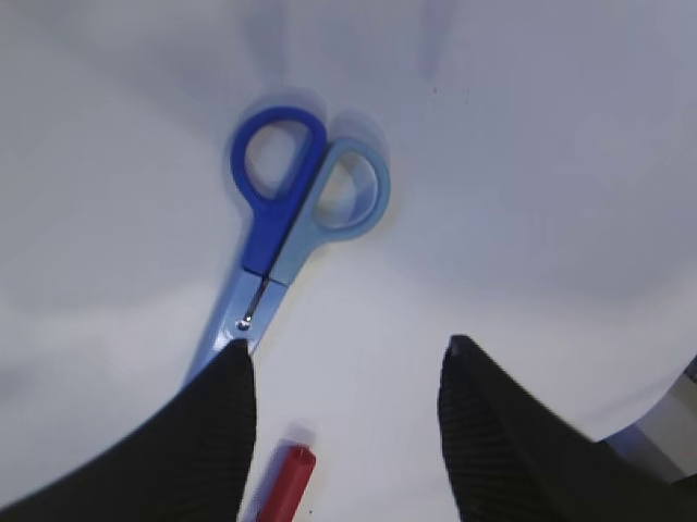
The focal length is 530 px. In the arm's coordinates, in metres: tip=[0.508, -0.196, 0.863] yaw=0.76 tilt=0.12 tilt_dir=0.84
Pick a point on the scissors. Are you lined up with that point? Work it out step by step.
Scissors: pixel (278, 228)
Spot straight below the gripper: (319, 236)
Error right in the image ≈ -0.014 m
Error up in the image ≈ 0.003 m
Image right, in the arm's axes = (cos(yaw), sin(yaw)) = (cos(0.76), sin(0.76)) = (0.725, 0.689)
Image up, in the arm's axes = (-sin(yaw), cos(yaw)) = (-0.689, 0.725)
Move = error right × image right + error up × image up = -0.014 × (0.725, 0.689) + 0.003 × (-0.689, 0.725) = (-0.012, -0.007) m
New position = tip + move = (0.508, -0.196) + (-0.012, -0.007) = (0.496, -0.203) m
Distance to move = √((-0.012)² + (-0.007)²) = 0.014 m
Lined up (within 0.02 m)? 0.014 < 0.02, so yes
